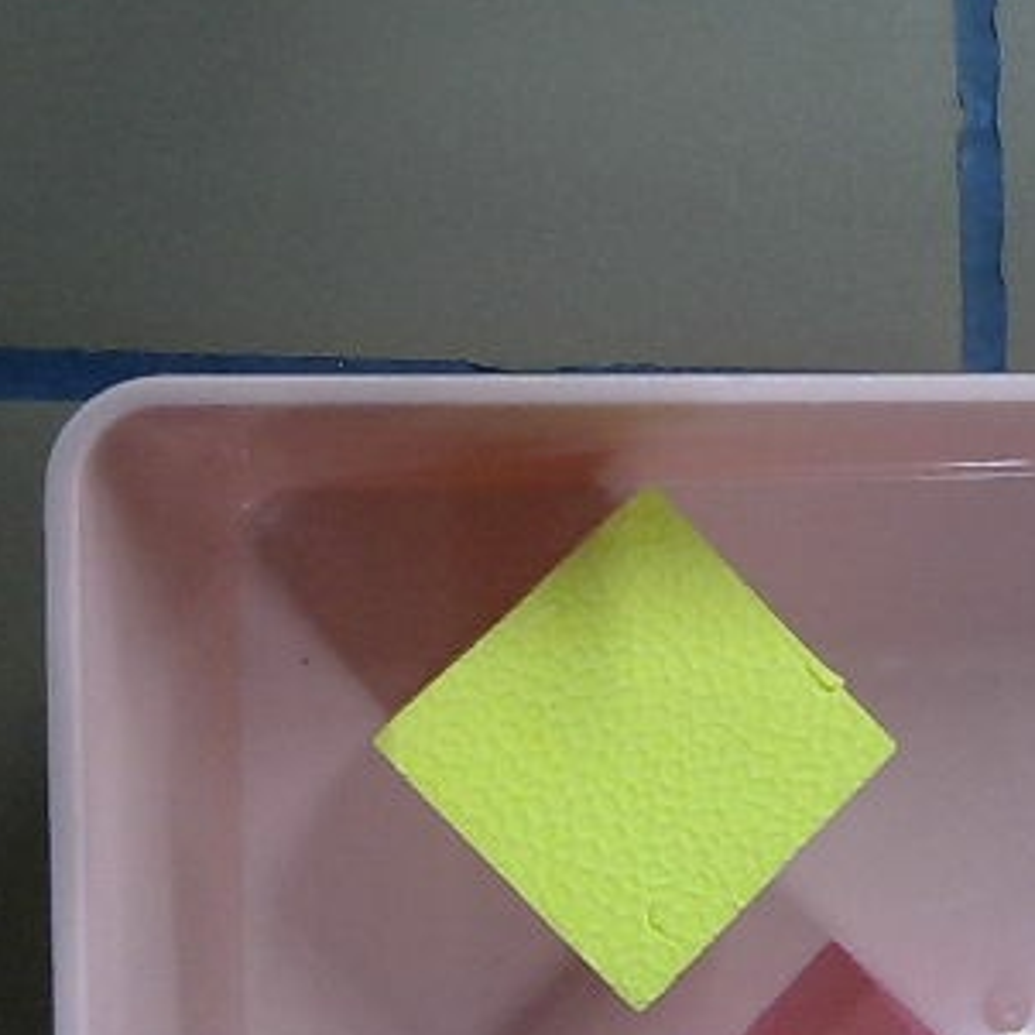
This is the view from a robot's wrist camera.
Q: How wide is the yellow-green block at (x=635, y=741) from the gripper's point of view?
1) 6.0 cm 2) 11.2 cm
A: 1)
